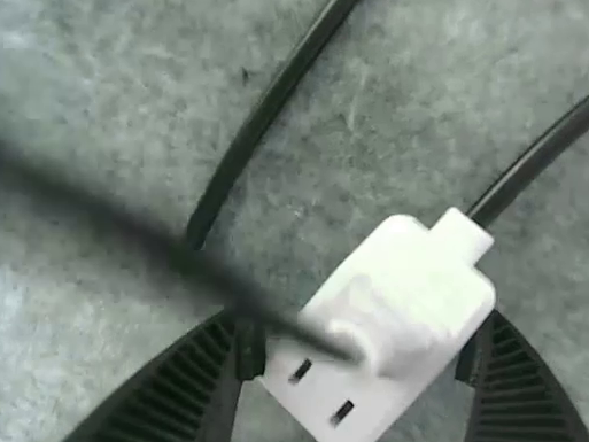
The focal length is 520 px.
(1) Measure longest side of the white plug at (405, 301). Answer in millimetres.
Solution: 57 mm.
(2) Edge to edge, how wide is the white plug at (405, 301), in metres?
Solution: 0.030 m.
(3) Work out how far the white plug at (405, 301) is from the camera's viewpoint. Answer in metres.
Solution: 0.105 m.
